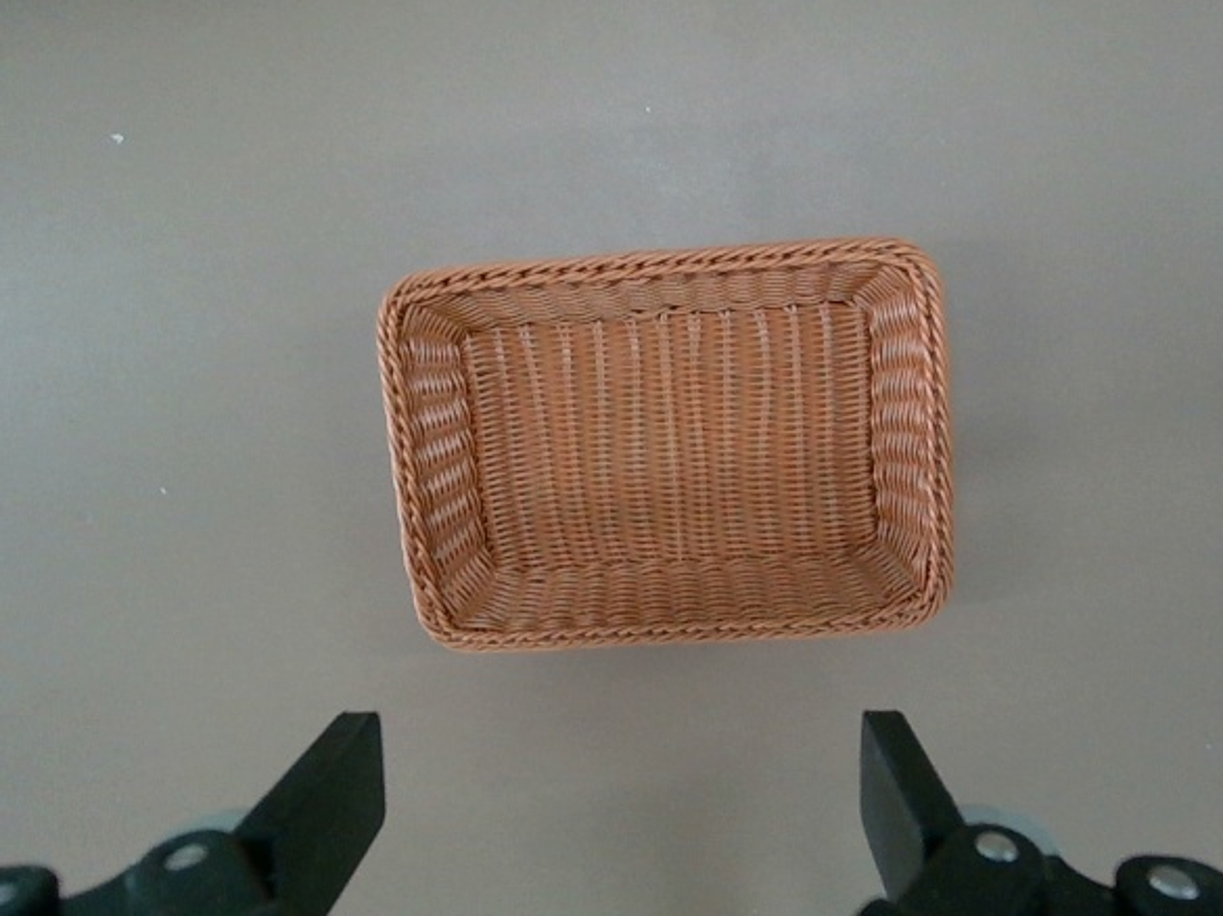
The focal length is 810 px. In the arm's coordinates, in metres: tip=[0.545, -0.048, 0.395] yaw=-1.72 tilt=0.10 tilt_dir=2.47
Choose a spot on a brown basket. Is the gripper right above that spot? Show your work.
Brown basket: at (659, 264)
Going straight down, the gripper lands at: (688, 415)
Error right in the picture ~ -0.014 m
Error up in the picture ~ 0.100 m
Picture right, in the arm's axes = (cos(yaw), sin(yaw)) = (cos(-1.72), sin(-1.72)) = (-0.149, -0.989)
Picture up, in the arm's axes = (-sin(yaw), cos(yaw)) = (0.989, -0.149)
Move = error right * picture right + error up * picture up = -0.014 * (-0.149, -0.989) + 0.100 * (0.989, -0.149) = (0.101, -0.001) m
Target = tip + move = (0.545, -0.048) + (0.101, -0.001) = (0.646, -0.049) m
Distance to move = sqrt(0.101**2 + (-0.001)**2) = 0.101 m
Lined up (within 0.02 m)? 0.101 >= 0.02, so no
